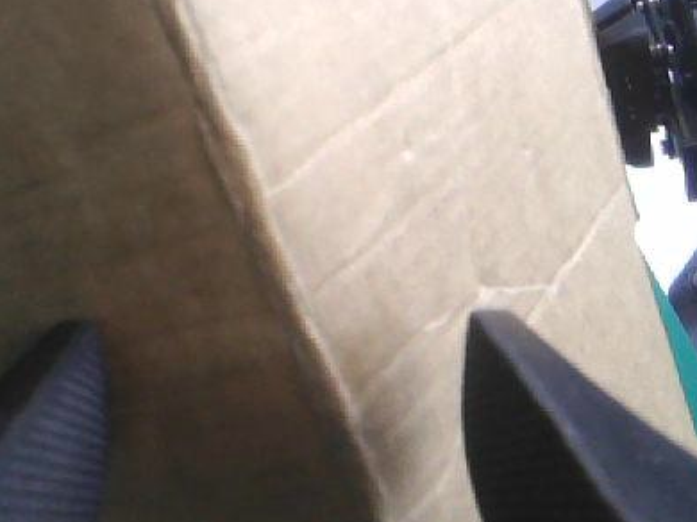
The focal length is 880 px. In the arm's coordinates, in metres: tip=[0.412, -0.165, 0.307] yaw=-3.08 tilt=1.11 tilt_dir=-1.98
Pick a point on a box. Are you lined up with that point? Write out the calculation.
Box: at (301, 211)
Going straight down, the gripper lands at: (287, 379)
Error right in the picture ≈ -0.010 m
Error up in the picture ≈ 0.017 m
Picture right, in the arm's axes = (cos(yaw), sin(yaw)) = (cos(-3.08), sin(-3.08)) = (-0.998, -0.062)
Picture up, in the arm's axes = (-sin(yaw), cos(yaw)) = (0.062, -0.998)
Move = error right × picture right + error up × picture up = -0.010 × (-0.998, -0.062) + 0.017 × (0.062, -0.998) = (0.011, -0.016) m
Goal = tip + move = (0.412, -0.165) + (0.011, -0.016) = (0.423, -0.181) m
Length of the move = √(0.011² + (-0.016)²) = 0.019 m
Lined up (within 0.02 m)? 0.019 < 0.02, so yes
